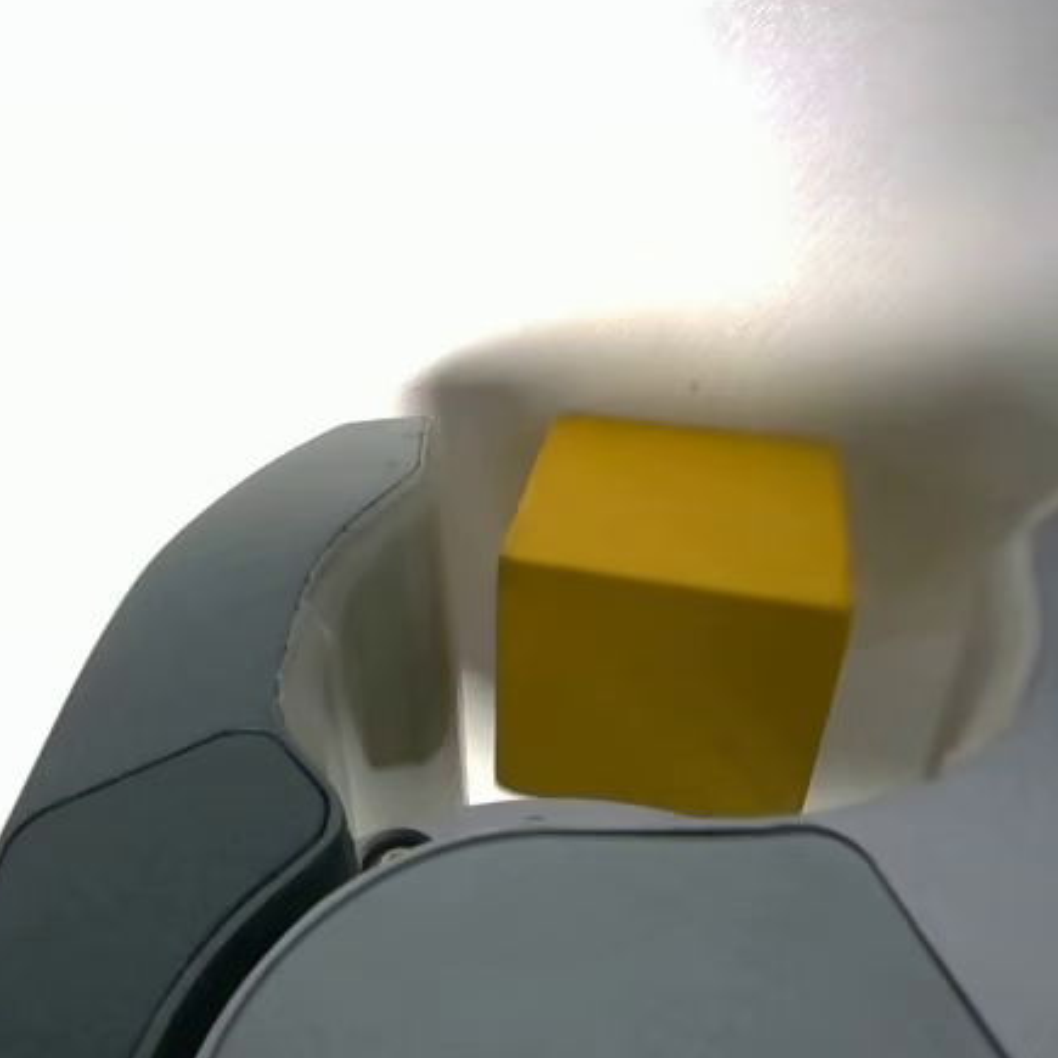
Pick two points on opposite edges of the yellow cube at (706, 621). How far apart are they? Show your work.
Physical size ≈ 3.9 cm
Opposite edges: (499, 601), (847, 636)
Size in pixels = √((847 - 499)² + (636 - 601)²) = 350 px
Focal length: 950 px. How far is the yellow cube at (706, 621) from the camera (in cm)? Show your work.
Depth = focal length · physical size / size in pixels = 950 · 3.9 / 350 = 10.6 cm
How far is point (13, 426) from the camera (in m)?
0.179
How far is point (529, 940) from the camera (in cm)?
5.5
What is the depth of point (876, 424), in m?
0.129
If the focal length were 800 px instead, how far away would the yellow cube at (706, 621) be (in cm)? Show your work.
Depth = focal length · physical size / size in pixels = 800 · 3.9 / 350 = 8.9 cm
